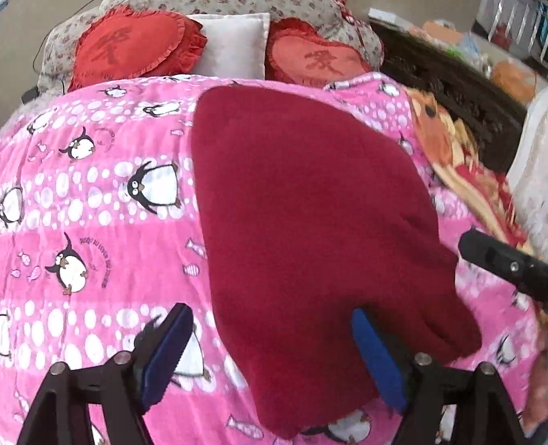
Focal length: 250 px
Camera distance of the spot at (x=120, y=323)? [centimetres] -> The depth is 14.6 centimetres.
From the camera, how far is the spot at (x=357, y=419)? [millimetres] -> Looks like 127 millimetres.
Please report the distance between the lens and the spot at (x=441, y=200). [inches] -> It's about 12.8 inches away.
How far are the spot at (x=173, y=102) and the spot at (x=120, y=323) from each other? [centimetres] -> About 26.5 centimetres apart.
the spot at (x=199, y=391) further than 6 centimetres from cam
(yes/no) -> Yes.
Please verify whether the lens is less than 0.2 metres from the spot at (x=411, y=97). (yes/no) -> No.
